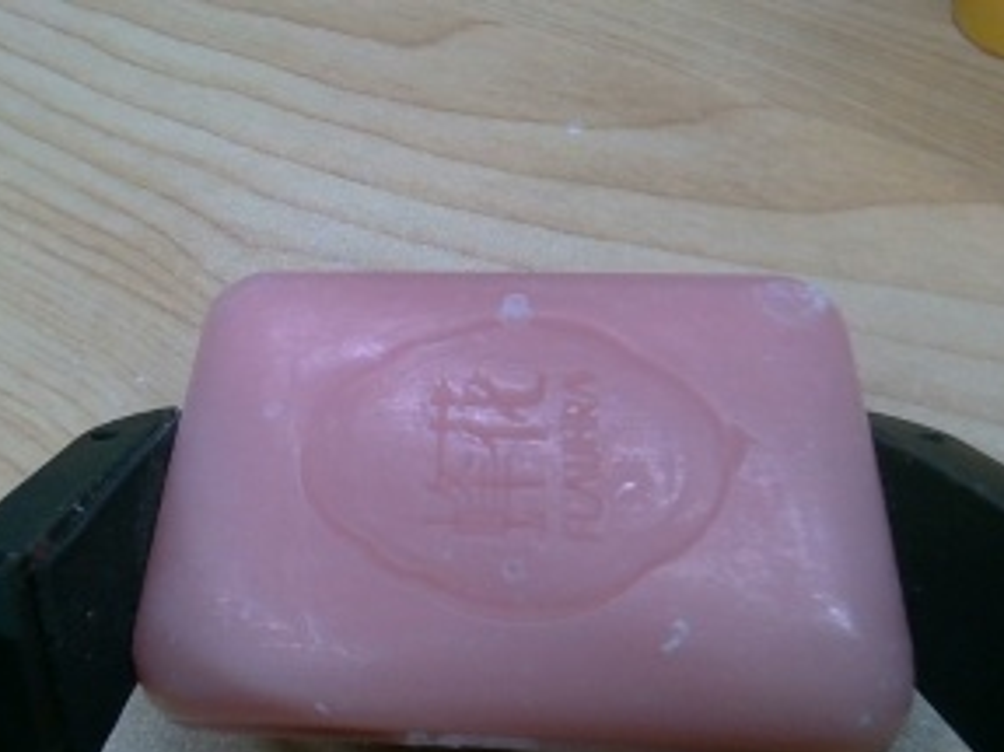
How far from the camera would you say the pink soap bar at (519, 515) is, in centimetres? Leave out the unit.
7.1
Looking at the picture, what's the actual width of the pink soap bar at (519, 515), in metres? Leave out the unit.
0.046
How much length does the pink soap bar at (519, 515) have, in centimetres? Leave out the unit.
7.0
